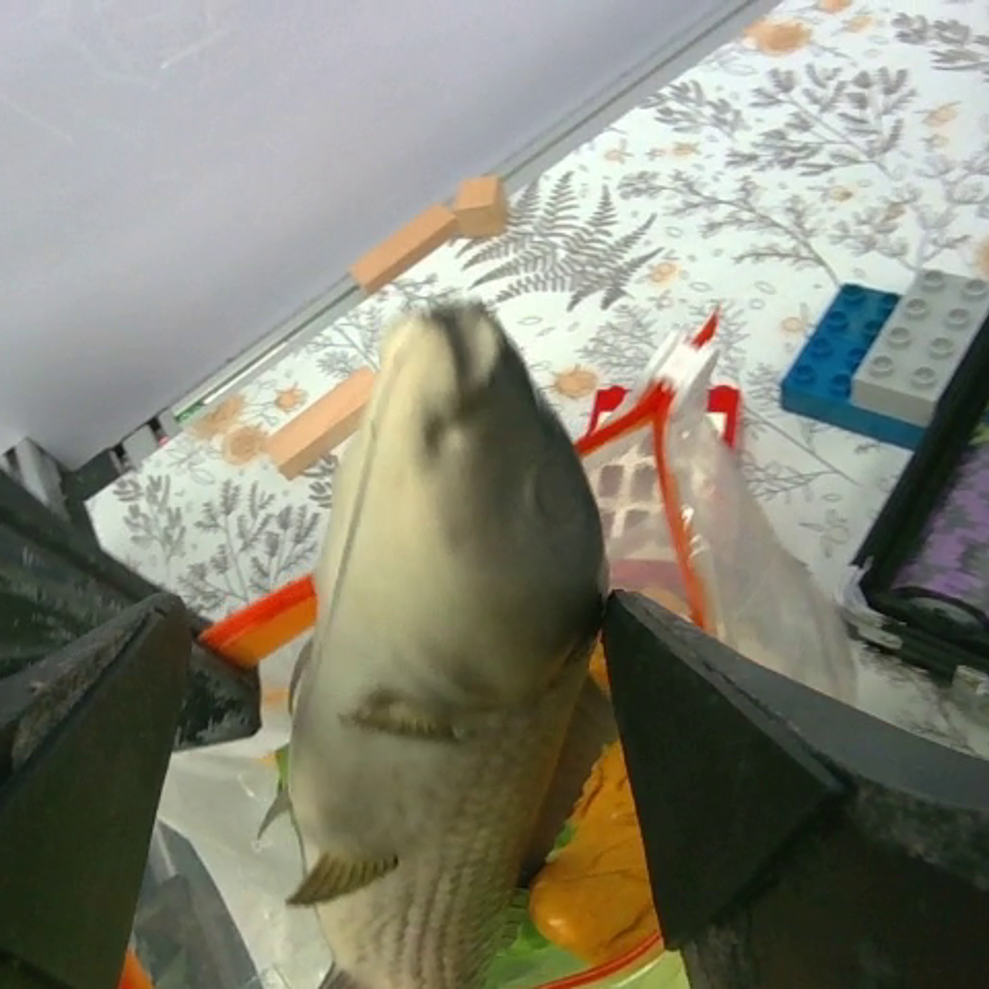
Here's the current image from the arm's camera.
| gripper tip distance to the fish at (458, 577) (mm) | 29 |
